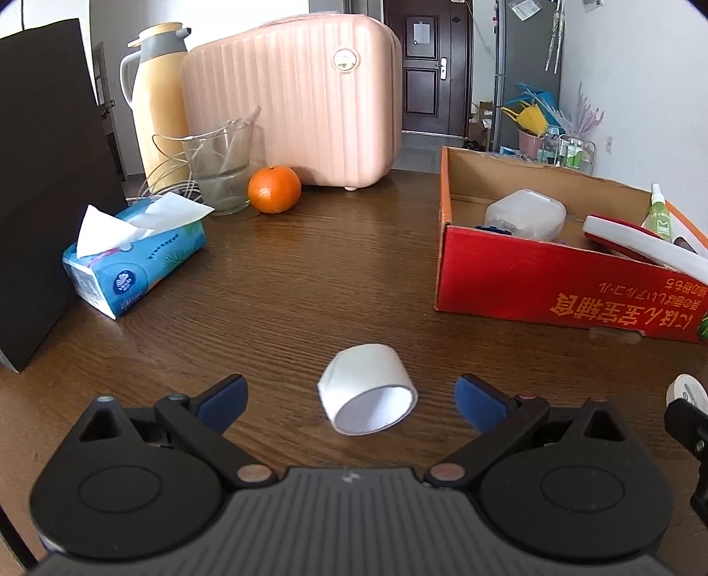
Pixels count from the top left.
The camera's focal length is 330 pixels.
[request] The white tape roll — how wide is it in reality?
[reply] 4.2 cm
[request] distance camera the yellow thermos
[reply] 39.6 cm
[request] Who's closer to the camera, the pink suitcase or the blue tissue pack?
[reply] The blue tissue pack
[request] What's nearer the camera in this picture, the box or the white tape roll?
[reply] The white tape roll
[request] What is the distance between the yellow thermos at (155, 102) and the white tape roll at (367, 389), measured point to point?
[reply] 54.2 cm
